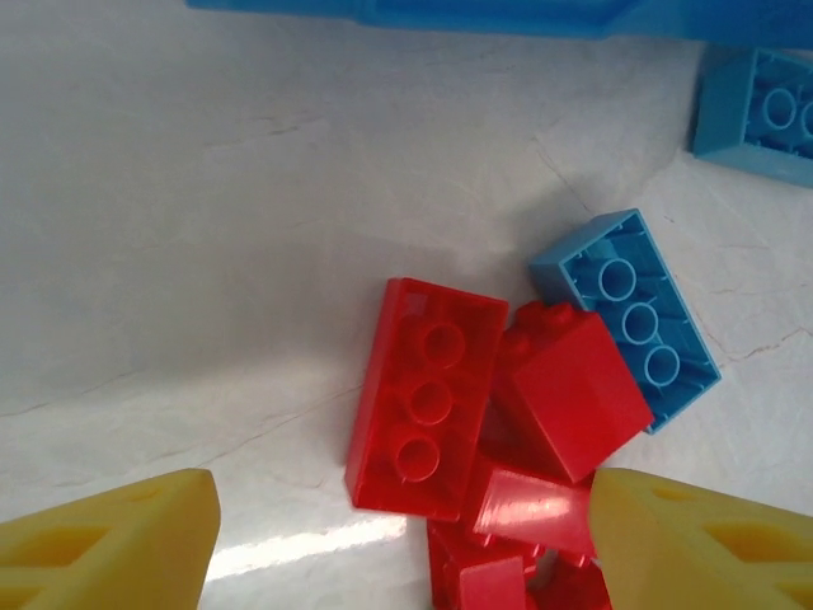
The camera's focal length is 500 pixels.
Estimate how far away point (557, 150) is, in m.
0.17
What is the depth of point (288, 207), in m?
0.15
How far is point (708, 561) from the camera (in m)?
0.06
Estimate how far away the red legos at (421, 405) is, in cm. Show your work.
Physical span ~ 6.3 cm
Edge pixels: (396, 512), (449, 288)
Span in pixels = sqrt((449 - 396)**2 + (512 - 288)**2) = 230 px
Distance from the camera = focal length * physical span / span in pixels = 500 * 6.3 / 230 = 13.7 cm
